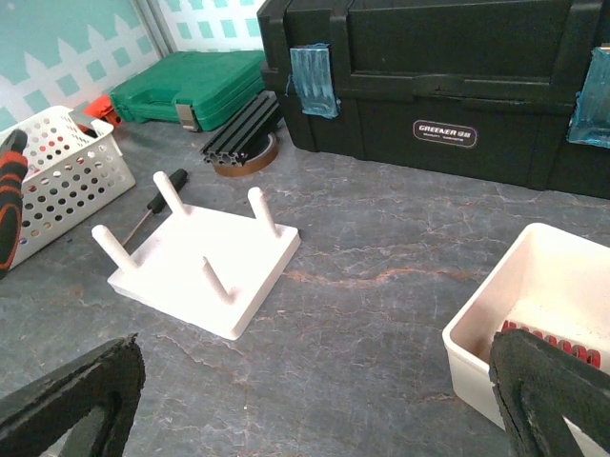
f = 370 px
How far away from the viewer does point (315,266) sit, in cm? Approximately 34.0 cm
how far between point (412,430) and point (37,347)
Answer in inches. Approximately 13.1 in
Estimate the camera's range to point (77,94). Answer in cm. Approximately 66.3 cm
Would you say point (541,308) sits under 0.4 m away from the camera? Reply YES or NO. YES
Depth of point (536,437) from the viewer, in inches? Approximately 3.0 in
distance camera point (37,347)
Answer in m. Approximately 0.338 m
